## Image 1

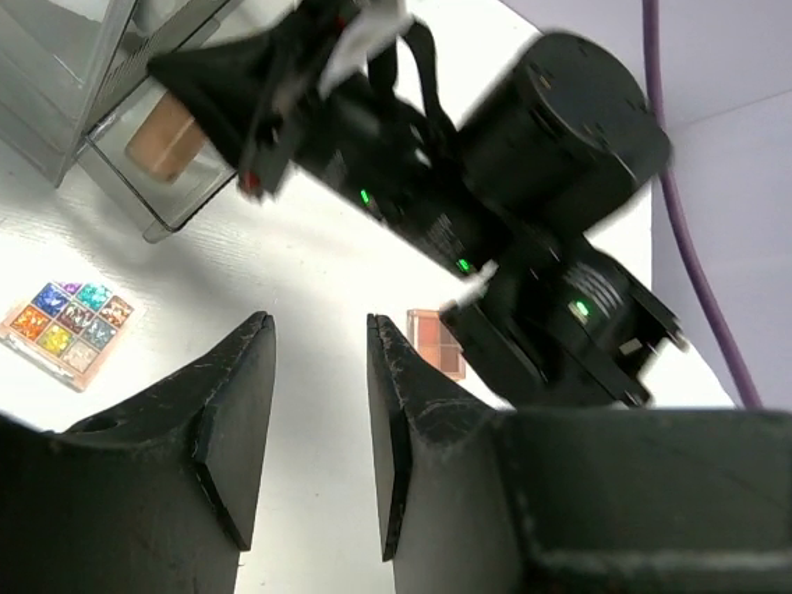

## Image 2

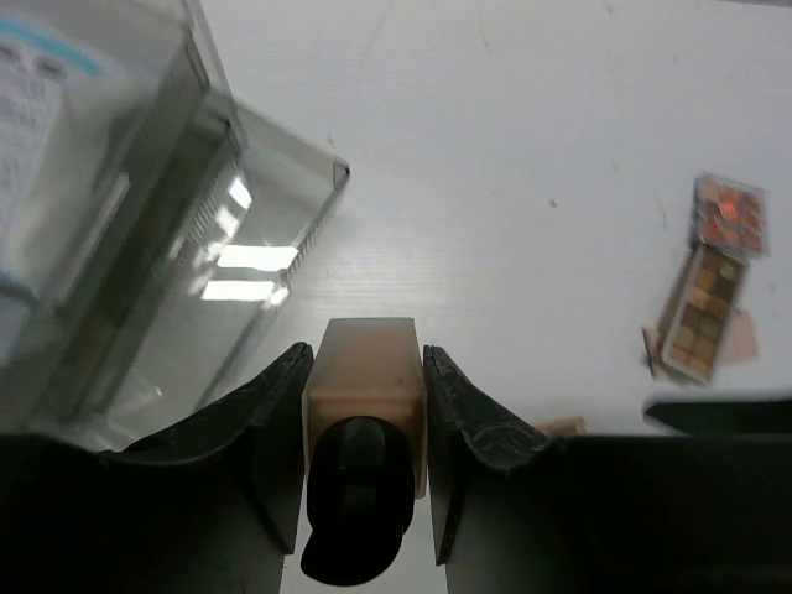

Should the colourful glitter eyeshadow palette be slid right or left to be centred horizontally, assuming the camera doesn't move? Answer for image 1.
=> right
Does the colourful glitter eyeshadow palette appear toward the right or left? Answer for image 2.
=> right
